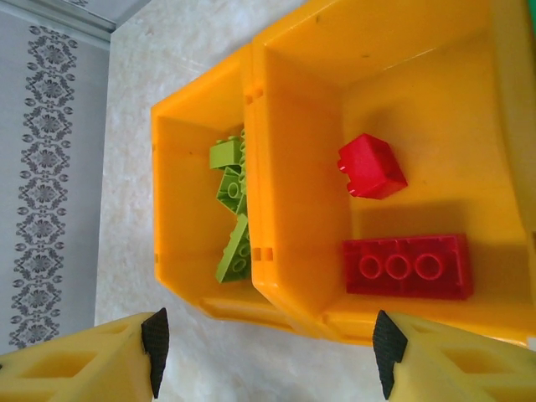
Q1. Counting pixel columns from the left edge, does the red lego at (369, 162) sit in a higher-numbered column than the lime green lego at (226, 154)?
A1. yes

Q2. Suppose a radar at the camera lens pinged once. Would the echo off the lime green lego at (226, 154) arrive after the echo off the red lego at (369, 162)?
A2. yes

Q3. To keep the lime green lego at (226, 154) from colliding with the red lego at (369, 162), which sideways direction in the image should it not be moved, right or left?
A3. right

Q4. If the gripper traveled in a straight line from the camera to each object, which trip would be longer, the lime green lego at (226, 154) or the red lego at (369, 162)?
A4. the lime green lego

